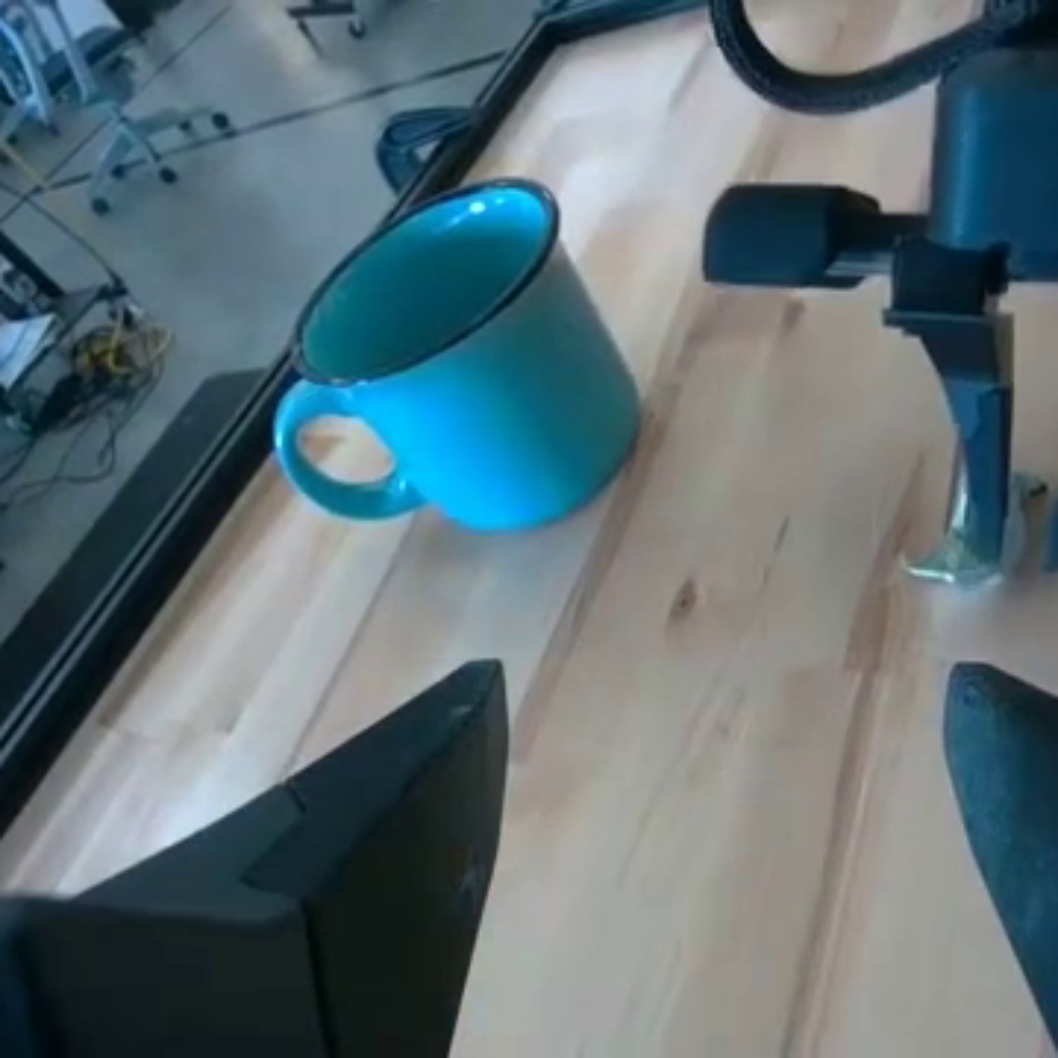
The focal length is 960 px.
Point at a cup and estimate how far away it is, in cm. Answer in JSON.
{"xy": [454, 348], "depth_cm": 31.1}
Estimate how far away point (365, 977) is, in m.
0.07
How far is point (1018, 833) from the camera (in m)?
0.09
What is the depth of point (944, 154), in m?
0.20
